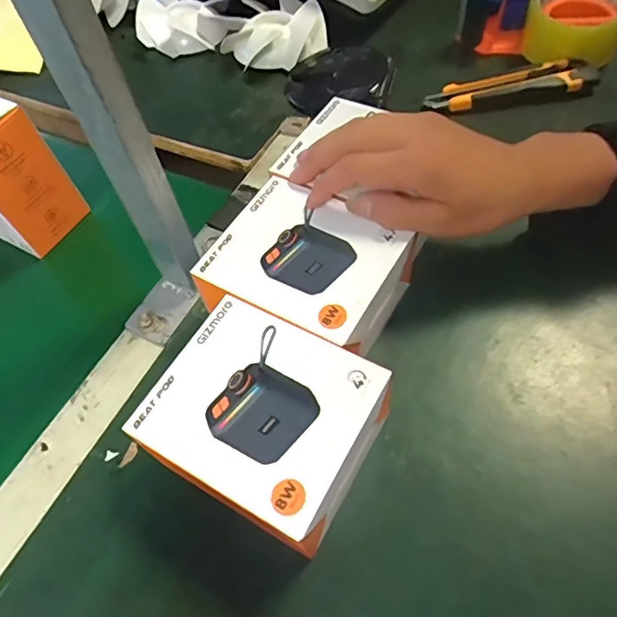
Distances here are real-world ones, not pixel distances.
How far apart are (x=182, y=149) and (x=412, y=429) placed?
34.8 centimetres

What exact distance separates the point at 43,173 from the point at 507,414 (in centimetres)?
38.5

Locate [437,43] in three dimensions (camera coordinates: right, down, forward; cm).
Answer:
(14.2, -29.2, 55.8)

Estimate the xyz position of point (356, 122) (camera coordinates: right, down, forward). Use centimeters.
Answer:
(3.1, -12.1, 33.1)

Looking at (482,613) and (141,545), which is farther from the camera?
(141,545)

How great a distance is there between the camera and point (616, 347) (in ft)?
1.085

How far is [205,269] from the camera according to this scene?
1.054 ft

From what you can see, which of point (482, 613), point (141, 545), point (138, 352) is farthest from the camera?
point (138, 352)

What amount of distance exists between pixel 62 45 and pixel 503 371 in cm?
30.7

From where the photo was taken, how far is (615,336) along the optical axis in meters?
0.336

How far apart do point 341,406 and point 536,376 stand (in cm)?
14.5

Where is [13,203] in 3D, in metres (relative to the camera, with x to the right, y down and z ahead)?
(-0.227, -0.081, 0.391)

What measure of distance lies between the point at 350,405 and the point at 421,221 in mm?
126

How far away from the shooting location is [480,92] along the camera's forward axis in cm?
47.8

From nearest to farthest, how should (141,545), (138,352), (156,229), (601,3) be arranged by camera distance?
(141,545) < (156,229) < (138,352) < (601,3)

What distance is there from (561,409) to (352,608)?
0.558 ft

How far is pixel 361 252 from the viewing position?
31.8cm

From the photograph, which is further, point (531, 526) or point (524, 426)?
point (524, 426)

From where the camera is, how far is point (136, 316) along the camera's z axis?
0.380 m

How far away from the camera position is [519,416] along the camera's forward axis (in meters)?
0.317

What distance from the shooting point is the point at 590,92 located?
1.560 ft

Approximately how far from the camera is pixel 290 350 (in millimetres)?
286
